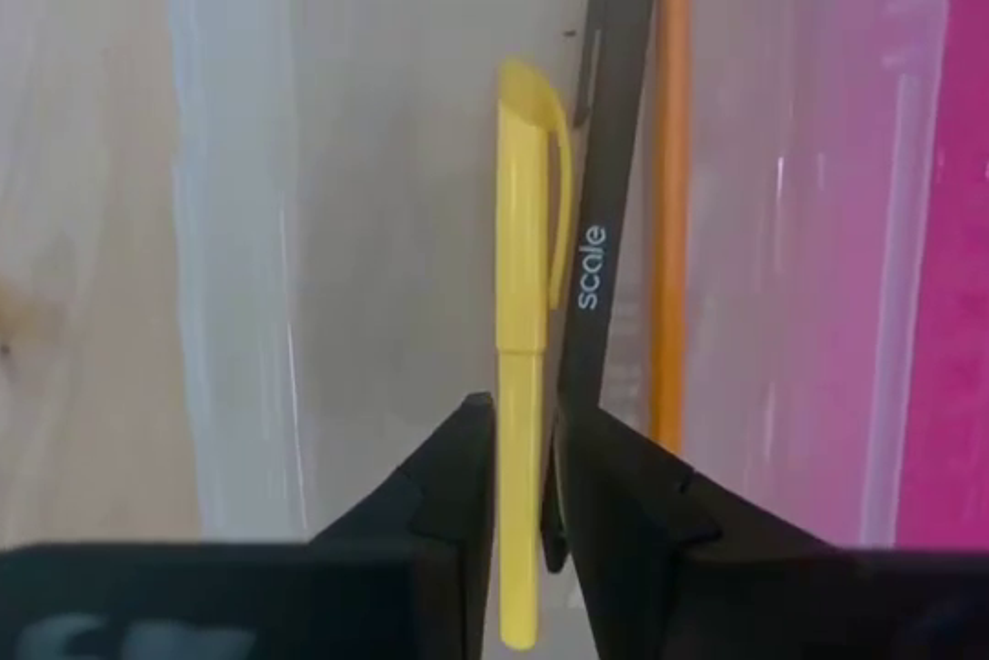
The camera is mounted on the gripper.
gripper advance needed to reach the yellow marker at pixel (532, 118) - 3.4 cm
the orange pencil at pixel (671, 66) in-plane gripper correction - Right: 3.6 cm / up: 6.4 cm
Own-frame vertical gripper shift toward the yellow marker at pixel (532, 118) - Up
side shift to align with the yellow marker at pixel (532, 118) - Right: 0.4 cm
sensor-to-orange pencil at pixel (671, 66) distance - 13.0 cm
